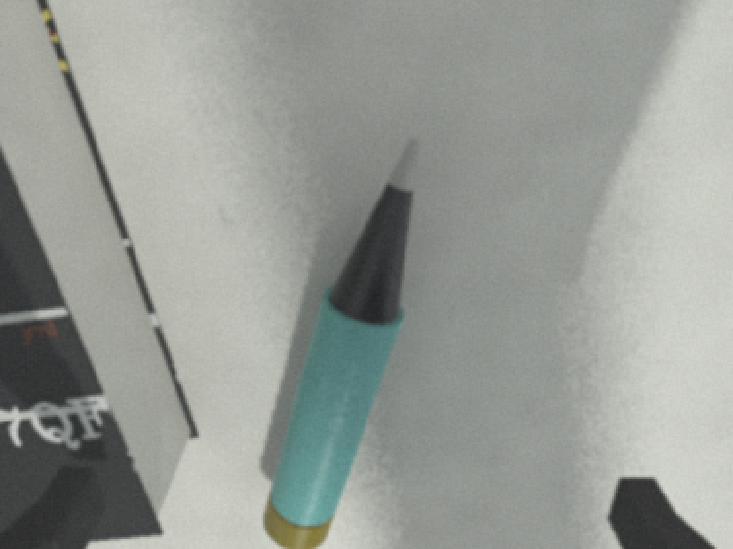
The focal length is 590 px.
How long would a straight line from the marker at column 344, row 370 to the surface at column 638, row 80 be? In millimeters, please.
I'd say 84 millimeters.

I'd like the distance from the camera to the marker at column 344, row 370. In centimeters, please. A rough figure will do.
The camera is 13 centimeters from the marker at column 344, row 370.

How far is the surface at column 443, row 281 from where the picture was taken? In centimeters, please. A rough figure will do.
Approximately 14 centimeters.

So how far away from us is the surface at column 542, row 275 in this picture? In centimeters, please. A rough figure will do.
I'd say 14 centimeters.

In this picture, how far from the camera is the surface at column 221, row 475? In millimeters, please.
The camera is 165 millimeters from the surface at column 221, row 475.

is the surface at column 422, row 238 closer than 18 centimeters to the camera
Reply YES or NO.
YES

